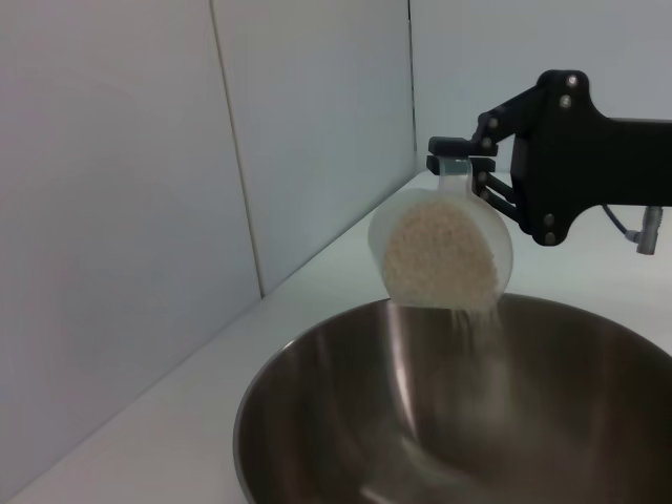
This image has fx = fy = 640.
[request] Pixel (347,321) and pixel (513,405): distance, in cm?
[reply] Somewhere around 11.6 centimeters.
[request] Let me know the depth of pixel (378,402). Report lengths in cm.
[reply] The camera is 40.6 centimeters from pixel (378,402).
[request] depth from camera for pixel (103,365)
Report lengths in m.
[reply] Maybe 0.457 meters.
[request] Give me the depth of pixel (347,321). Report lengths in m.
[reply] Pixel (347,321) sits about 0.398 meters away.
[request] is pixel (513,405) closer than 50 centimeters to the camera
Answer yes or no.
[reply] Yes
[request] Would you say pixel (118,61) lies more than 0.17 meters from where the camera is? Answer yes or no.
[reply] Yes
